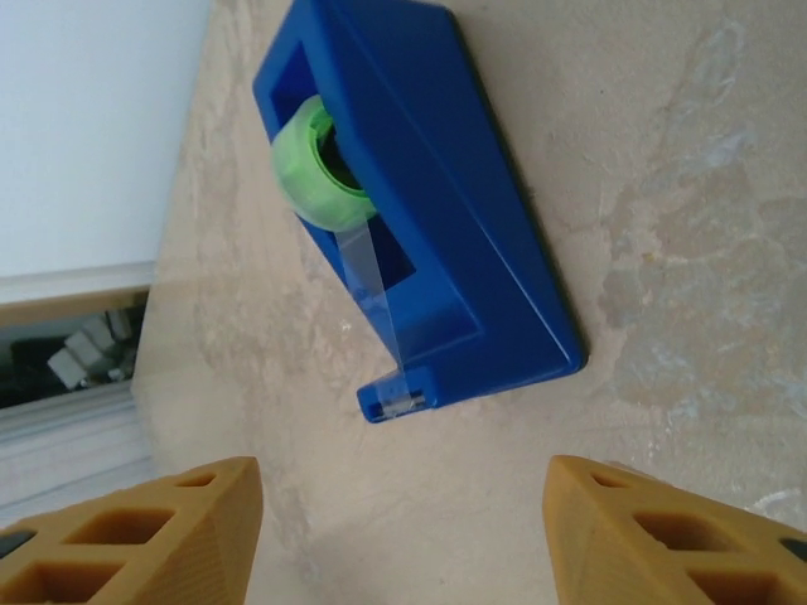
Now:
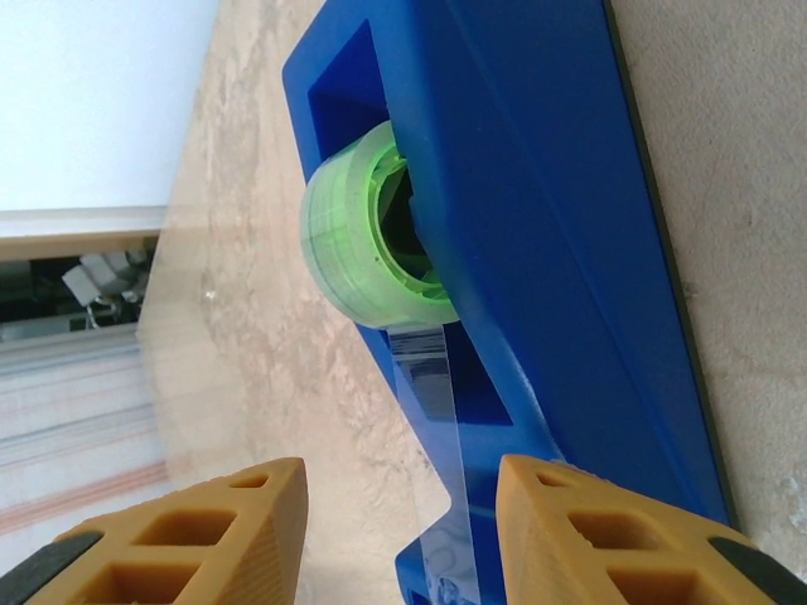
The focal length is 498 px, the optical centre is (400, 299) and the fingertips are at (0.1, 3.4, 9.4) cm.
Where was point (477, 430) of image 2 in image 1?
[396, 289]
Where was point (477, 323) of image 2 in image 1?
[386, 205]
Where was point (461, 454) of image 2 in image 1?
[394, 315]
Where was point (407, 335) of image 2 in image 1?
[346, 231]
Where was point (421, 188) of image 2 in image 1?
[340, 127]
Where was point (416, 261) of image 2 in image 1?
[345, 177]
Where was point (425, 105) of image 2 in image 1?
[335, 79]
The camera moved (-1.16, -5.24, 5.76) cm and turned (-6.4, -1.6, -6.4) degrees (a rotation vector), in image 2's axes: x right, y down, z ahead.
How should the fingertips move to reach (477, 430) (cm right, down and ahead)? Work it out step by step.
Same point in image 1: (396, 289)
Lens distortion: small
Without the rotation = (396, 289) rotated by (6.4, 1.6, 6.4) degrees = (414, 233)
Parallax in y = 233 − 430 = -197 px
Pixels from centre = 233 − 299 = -66 px
Depth = (focal length × move down − pixels from centre × move ahead) / parallax = (498 × (-5.24) − (-66) × 5.76) / (-197) = (-2609.52 − (-380.16)) / (-197) = -2229.36 / (-197) = 11.3 cm
Right of the camera = (x − centre x) × depth / focal length = (477 − 400) × 11.3 / 498 = 1.7 cm
Down from the camera = (y − centre y) × depth / focal length = (430 − 299) × 11.3 / 498 = 3.0 cm
From the fingertips = (right, down, depth) − fingertips = (1.7, 3.0, 11.3) − (0.1, 3.4, 9.4) = (1.6, -0.4, 1.9) cm
Between the fingers? no
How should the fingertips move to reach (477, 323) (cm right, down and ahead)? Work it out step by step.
Same point in image 1: (386, 205)
Lens distortion: small
Without the rotation = (386, 205) rotated by (6.4, 1.6, 6.4) degrees = (414, 146)
Parallax in y = 146 − 323 = -177 px
Pixels from centre = 146 − 299 = -153 px
Depth = (focal length × move down − pixels from centre × move ahead) / parallax = (498 × (-5.24) − (-153) × 5.76) / (-177) = (-2609.52 − (-881.28)) / (-177) = -1728.24 / (-177) = 9.8 cm
Right of the camera = (x − centre x) × depth / focal length = (477 − 400) × 9.8 / 498 = 1.5 cm
Down from the camera = (y − centre y) × depth / focal length = (323 − 299) × 9.8 / 498 = 0.5 cm
From the fingertips = (right, down, depth) − fingertips = (1.5, 0.5, 9.8) − (0.1, 3.4, 9.4) = (1.4, -2.9, 0.4) cm
Between the fingers? no
